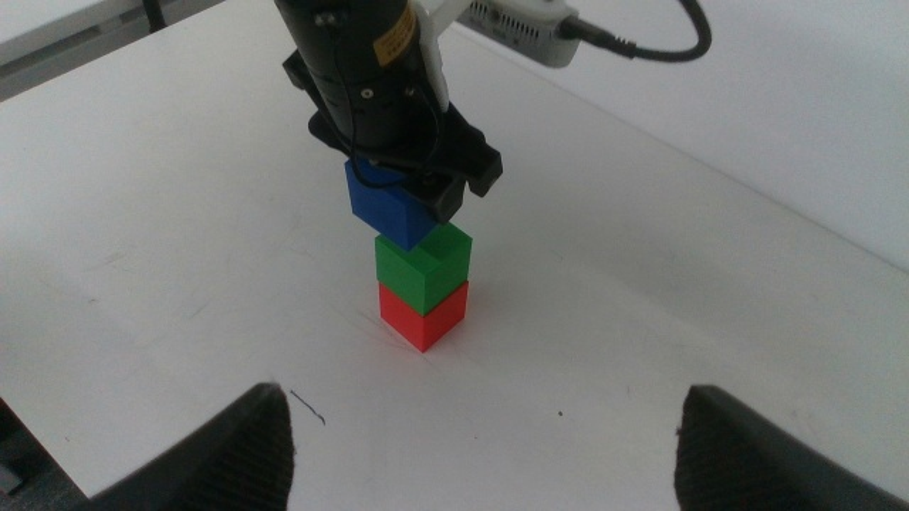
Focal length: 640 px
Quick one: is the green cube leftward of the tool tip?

yes

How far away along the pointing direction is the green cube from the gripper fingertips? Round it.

31 cm

